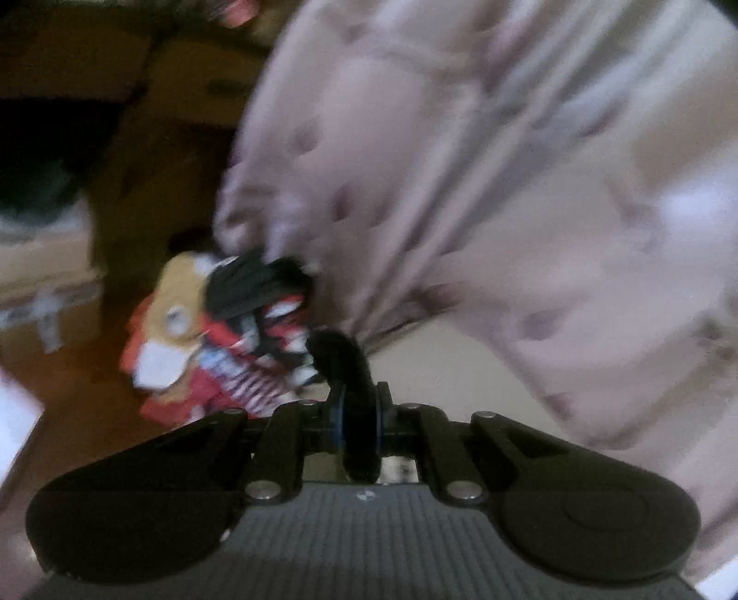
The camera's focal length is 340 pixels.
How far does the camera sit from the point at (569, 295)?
Roughly 0.441 m.

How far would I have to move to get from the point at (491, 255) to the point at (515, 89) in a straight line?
Somewhere around 0.229 m.

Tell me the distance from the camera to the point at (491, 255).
Somewhere near 0.437 m.

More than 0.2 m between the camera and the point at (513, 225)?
yes

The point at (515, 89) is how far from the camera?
That's 0.341 m.

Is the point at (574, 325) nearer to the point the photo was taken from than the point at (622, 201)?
no

